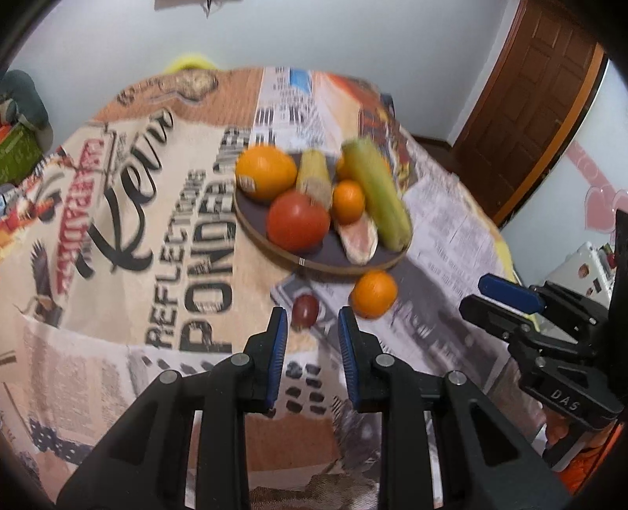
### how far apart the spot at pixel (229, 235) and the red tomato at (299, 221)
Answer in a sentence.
It comes to 7.5 centimeters.

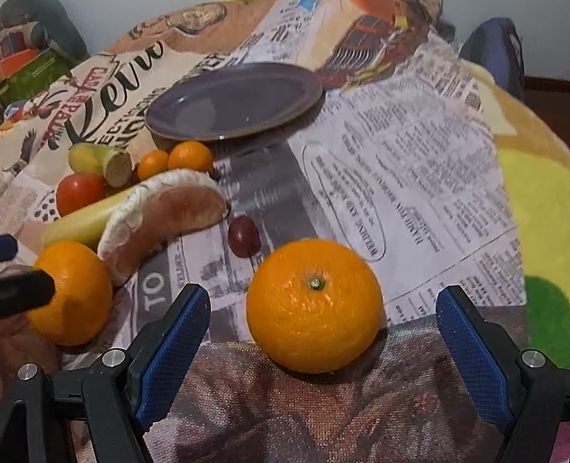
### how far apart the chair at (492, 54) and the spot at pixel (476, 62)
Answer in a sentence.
It comes to 8.0 centimeters.

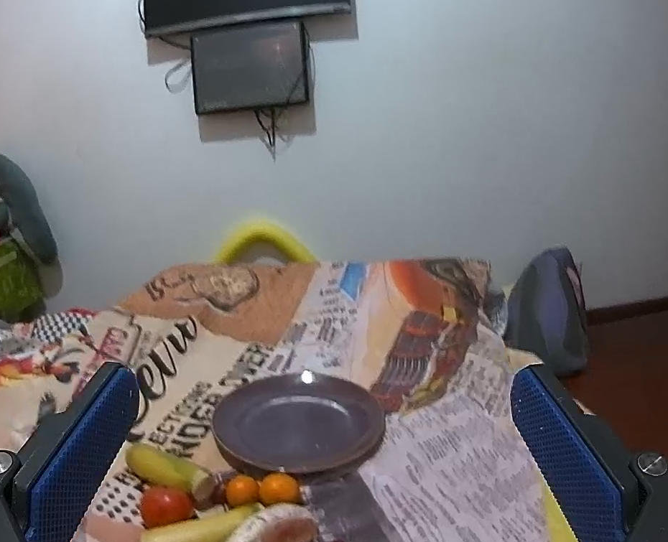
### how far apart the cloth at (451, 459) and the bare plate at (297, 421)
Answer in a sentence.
It comes to 18.6 centimeters.

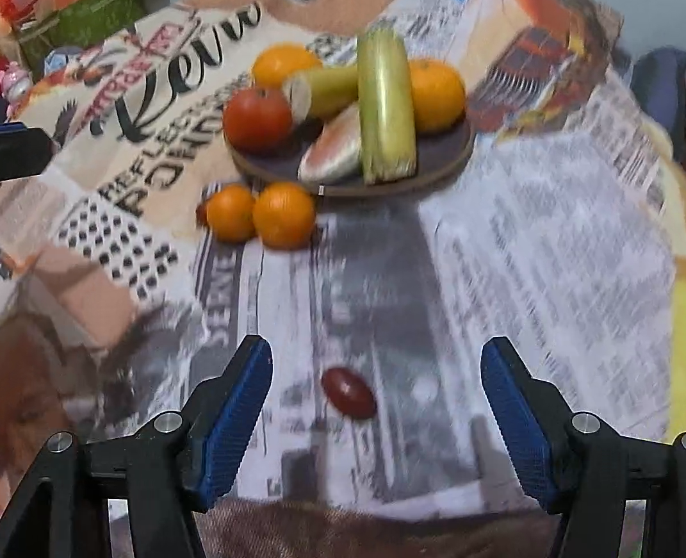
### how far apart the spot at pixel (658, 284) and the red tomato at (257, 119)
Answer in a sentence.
It comes to 28.9 centimeters.

